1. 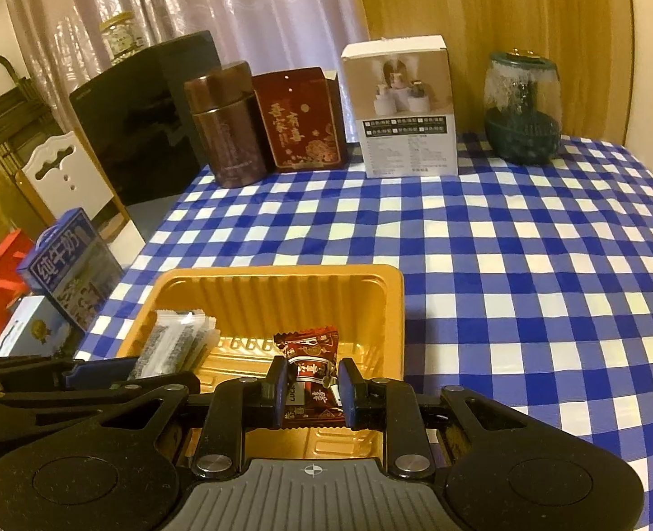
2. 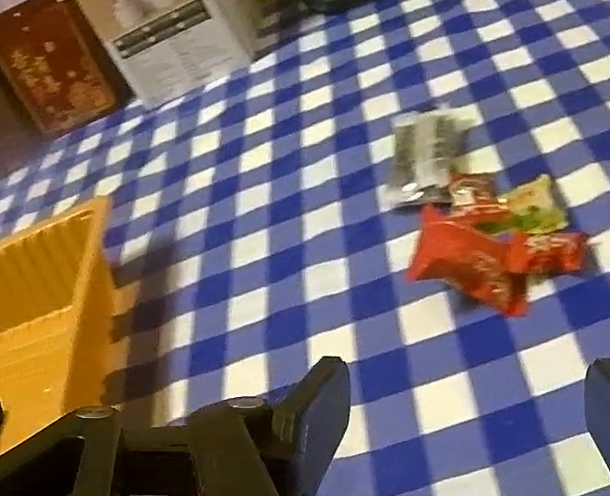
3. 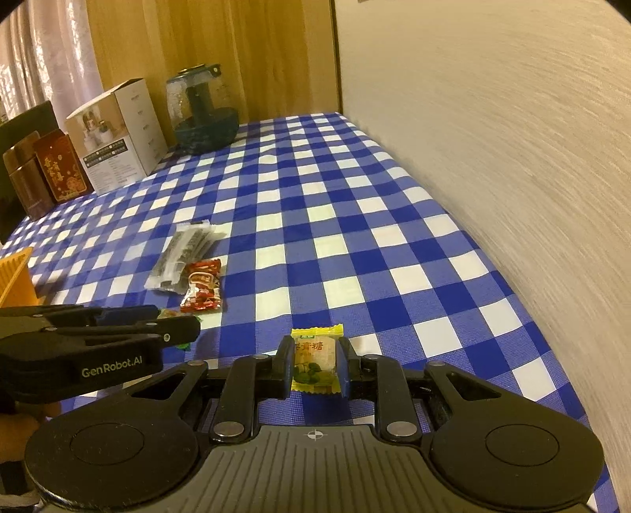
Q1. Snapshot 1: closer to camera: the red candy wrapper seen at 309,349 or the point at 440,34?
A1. red candy wrapper seen at 309,349

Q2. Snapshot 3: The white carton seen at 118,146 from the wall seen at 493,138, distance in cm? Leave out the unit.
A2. 55.2

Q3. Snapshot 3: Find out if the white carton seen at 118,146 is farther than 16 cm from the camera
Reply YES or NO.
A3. YES

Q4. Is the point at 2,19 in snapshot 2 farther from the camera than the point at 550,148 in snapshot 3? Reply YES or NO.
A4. YES

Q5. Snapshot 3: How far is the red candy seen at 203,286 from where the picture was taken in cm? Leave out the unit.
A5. 22.8

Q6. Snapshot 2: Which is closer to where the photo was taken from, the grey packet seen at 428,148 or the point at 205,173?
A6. grey packet seen at 428,148

